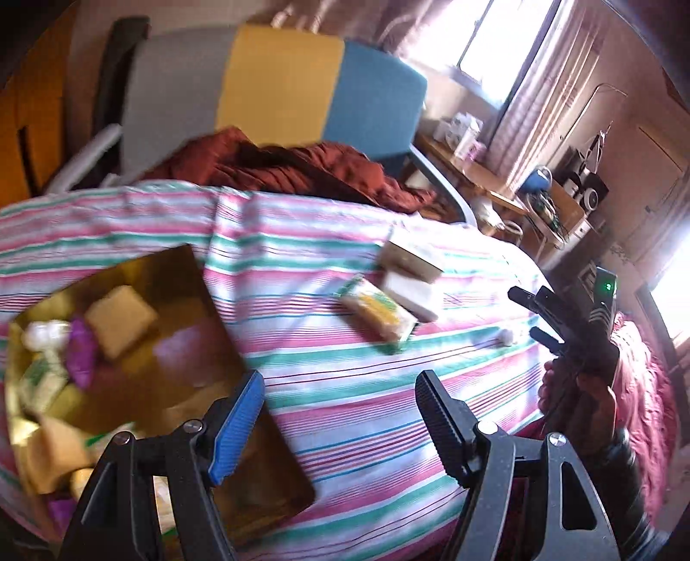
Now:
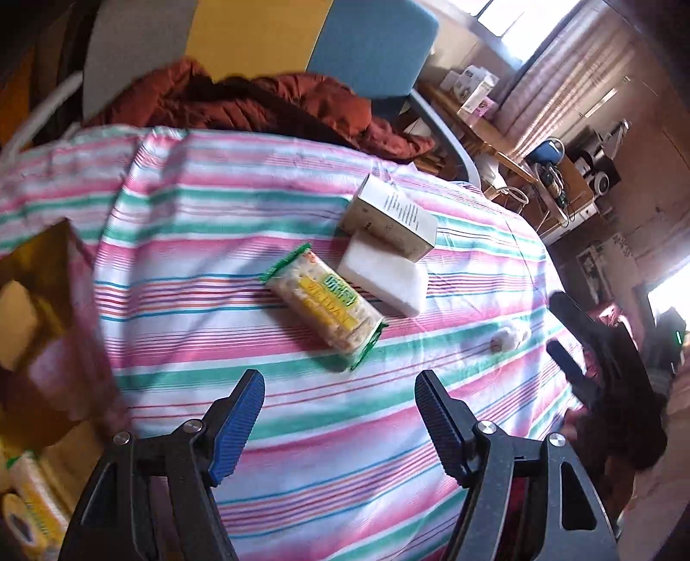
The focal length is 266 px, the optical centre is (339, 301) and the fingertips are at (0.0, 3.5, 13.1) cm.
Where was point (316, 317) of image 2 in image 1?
[374, 319]
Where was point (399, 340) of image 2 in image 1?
[427, 337]
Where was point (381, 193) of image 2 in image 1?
[404, 237]
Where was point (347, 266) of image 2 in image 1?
[387, 288]
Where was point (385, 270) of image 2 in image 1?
[412, 290]
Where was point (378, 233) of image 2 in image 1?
[405, 265]
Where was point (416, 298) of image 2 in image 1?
[436, 309]
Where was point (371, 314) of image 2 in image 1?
[407, 317]
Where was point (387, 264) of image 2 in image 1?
[413, 286]
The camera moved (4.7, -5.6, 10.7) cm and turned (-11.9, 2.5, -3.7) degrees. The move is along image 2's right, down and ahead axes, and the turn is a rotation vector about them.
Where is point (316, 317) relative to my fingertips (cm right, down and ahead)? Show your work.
Same point in image 1: (374, 319)
Lens distortion: small
Without the rotation = (374, 319) rotated by (11.9, -2.5, 3.7) degrees = (363, 265)
Shift in y = 265 − 317 = -52 px
Pixels from centre = 265 − 301 = -36 px
Depth = (focal length × move down − pixels from centre × move ahead) / shift = (266 × (-5.6) − (-36) × 10.7) / (-52) = (-1489.6 − (-385.2)) / (-52) = -1104.4 / (-52) = 21.2 cm
Right of the camera = (x − centre x) × depth / focal length = (316 − 339) × 21.2 / 266 = -1.8 cm
Down from the camera = (y − centre y) × depth / focal length = (317 − 301) × 21.2 / 266 = 1.3 cm
From the fingertips = (right, down, depth) − fingertips = (-1.8, 1.3, 21.2) − (0.0, 3.5, 13.1) = (-1.8, -2.2, 8.1) cm
Between the fingers? no
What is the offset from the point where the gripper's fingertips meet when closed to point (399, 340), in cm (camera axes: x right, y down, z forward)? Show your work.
Same point in image 1: (427, 337)
Lens distortion: small
Without the rotation = (427, 337) rotated by (11.9, -2.5, 3.7) degrees = (413, 287)
Shift in y = 287 − 340 = -53 px
Pixels from centre = 287 − 301 = -14 px
Depth = (focal length × move down − pixels from centre × move ahead) / shift = (266 × (-5.6) − (-14) × 10.7) / (-53) = (-1489.6 − (-149.8)) / (-53) = -1339.8 / (-53) = 25.3 cm
Right of the camera = (x − centre x) × depth / focal length = (399 − 339) × 25.3 / 266 = 5.7 cm
Down from the camera = (y − centre y) × depth / focal length = (340 − 301) × 25.3 / 266 = 3.7 cm
From the fingertips = (right, down, depth) − fingertips = (5.7, 3.7, 25.3) − (0.0, 3.5, 13.1) = (5.7, 0.2, 12.2) cm
Between the fingers? no
